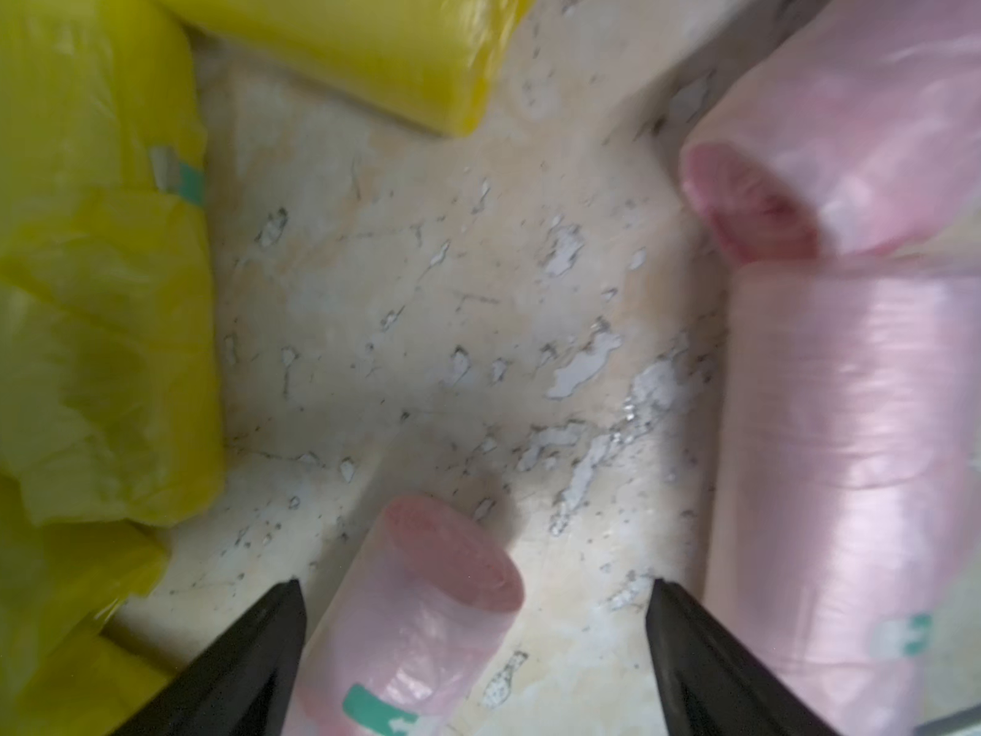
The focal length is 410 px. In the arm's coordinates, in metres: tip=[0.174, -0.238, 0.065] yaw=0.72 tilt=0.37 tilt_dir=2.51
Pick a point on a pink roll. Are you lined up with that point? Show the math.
Pink roll: pixel (904, 105)
Spot straight below the gripper: (495, 502)
Error right in the picture: about 0.081 m
Error up in the picture: about 0.098 m
Picture right, in the arm's axes = (cos(yaw), sin(yaw)) = (cos(0.72), sin(0.72)) = (0.752, 0.659)
Picture up, in the arm's axes = (-sin(yaw), cos(yaw)) = (-0.659, 0.752)
Move = error right * picture right + error up * picture up = 0.081 * (0.752, 0.659) + 0.098 * (-0.659, 0.752) = (-0.004, 0.127) m
Goal = tip + move = (0.174, -0.238) + (-0.004, 0.127) = (0.170, -0.111) m
Distance to move = sqrt((-0.004)^2 + 0.127^2) = 0.127 m
Lined up (within 0.02 m)? 0.127 >= 0.02, so no
